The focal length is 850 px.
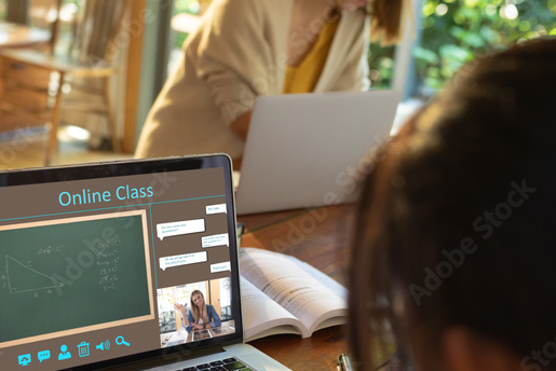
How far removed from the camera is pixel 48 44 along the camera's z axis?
14.6ft

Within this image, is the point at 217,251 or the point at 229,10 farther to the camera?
the point at 229,10

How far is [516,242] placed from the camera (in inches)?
19.1

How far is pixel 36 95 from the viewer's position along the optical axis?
4.25 metres

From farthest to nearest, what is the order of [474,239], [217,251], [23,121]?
[23,121] > [217,251] > [474,239]

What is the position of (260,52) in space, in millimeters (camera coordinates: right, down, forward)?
(-42, -309, 1990)

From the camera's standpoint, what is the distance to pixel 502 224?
1.63 ft

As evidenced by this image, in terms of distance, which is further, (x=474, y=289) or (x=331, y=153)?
(x=331, y=153)

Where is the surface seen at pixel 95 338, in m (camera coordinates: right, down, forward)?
(-0.21, 0.17, 0.95)

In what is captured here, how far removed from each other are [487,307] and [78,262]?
56 cm

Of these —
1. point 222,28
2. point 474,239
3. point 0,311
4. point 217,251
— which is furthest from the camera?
point 222,28

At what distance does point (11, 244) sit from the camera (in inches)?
35.5

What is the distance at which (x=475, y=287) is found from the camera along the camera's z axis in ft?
1.66

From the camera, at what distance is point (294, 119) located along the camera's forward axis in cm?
156

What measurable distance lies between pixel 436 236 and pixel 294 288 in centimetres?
75

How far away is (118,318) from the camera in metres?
0.97

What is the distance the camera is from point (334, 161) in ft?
5.63

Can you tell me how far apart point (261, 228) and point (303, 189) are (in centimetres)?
15

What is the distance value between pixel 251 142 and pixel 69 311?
0.69 m

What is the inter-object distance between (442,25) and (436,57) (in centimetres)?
17

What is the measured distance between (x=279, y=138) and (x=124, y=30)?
284 centimetres

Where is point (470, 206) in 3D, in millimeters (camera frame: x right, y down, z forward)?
(111, 13, 501)

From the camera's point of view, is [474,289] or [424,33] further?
[424,33]
